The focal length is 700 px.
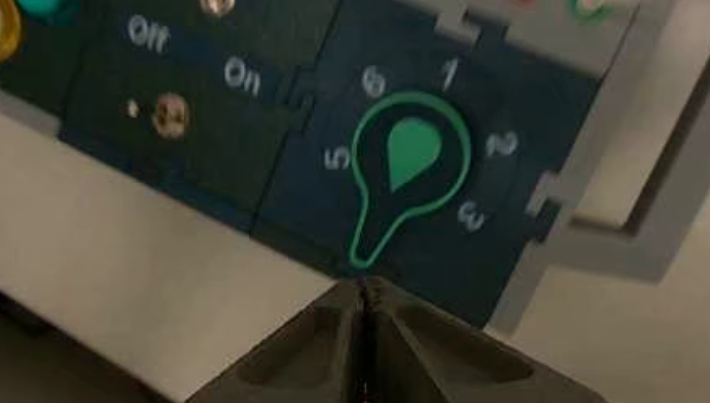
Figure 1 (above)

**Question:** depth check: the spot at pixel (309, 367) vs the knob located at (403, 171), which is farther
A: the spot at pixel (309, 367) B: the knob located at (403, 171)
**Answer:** B

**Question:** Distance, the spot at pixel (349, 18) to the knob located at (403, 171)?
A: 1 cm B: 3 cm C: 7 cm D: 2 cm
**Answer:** C

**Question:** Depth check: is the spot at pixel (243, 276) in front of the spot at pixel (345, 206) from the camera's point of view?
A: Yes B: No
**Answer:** B

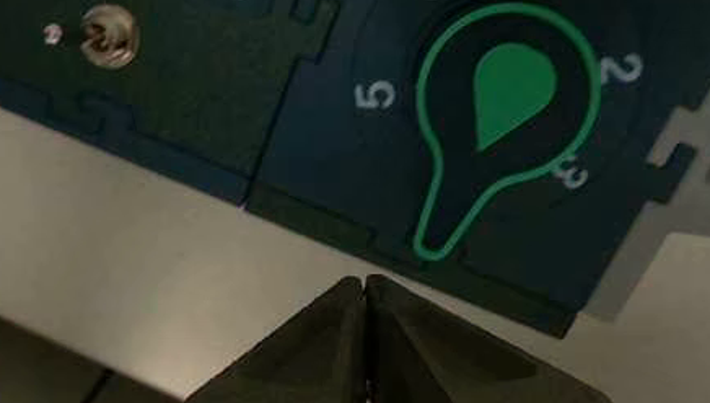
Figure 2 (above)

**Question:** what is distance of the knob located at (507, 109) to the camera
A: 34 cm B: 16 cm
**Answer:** B

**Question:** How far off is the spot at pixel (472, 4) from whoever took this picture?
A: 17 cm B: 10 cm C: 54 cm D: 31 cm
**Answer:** A

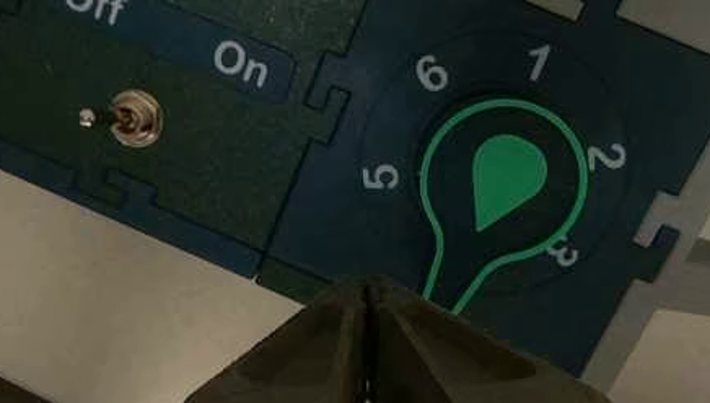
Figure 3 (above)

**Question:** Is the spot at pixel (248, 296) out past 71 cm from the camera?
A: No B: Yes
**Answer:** A

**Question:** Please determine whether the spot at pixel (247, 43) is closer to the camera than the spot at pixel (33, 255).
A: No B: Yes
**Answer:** B

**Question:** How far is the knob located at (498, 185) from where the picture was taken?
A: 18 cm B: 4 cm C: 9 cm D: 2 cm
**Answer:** A

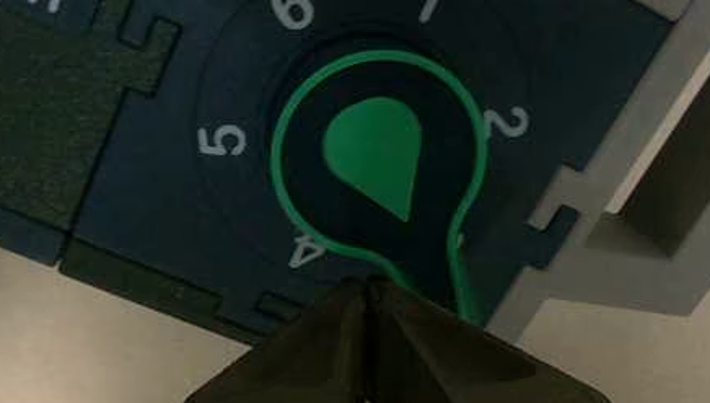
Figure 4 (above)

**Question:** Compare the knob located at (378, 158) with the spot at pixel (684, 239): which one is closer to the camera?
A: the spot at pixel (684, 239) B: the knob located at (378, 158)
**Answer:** B

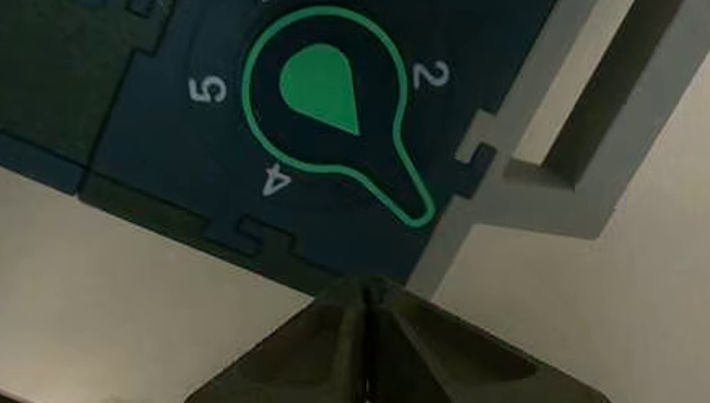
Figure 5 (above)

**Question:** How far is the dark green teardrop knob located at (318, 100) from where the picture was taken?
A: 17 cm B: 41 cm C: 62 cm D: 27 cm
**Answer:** A

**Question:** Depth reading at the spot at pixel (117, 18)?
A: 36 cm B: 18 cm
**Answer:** B

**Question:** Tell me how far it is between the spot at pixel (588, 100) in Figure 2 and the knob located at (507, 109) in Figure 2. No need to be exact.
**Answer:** 2 cm.

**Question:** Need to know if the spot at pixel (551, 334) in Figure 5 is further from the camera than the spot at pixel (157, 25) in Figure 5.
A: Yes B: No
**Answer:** A

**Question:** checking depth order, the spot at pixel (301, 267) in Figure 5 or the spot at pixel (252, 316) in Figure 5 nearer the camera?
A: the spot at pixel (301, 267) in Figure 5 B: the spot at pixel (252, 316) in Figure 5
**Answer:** A

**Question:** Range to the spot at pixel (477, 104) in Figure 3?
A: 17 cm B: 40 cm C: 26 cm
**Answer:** A

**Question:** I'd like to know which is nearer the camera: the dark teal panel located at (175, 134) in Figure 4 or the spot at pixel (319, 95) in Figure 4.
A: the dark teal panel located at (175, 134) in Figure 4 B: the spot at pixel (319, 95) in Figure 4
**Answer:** B

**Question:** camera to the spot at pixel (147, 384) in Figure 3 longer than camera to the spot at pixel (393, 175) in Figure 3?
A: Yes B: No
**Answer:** A

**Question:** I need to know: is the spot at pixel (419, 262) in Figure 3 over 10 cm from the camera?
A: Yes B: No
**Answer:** A

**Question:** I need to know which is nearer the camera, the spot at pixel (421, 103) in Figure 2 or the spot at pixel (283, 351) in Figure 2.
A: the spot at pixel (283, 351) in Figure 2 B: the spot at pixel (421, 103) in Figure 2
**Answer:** A

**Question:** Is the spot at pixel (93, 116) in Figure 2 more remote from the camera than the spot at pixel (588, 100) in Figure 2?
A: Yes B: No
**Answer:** A

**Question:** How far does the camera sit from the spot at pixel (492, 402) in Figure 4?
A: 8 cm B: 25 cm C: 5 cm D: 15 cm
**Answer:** A

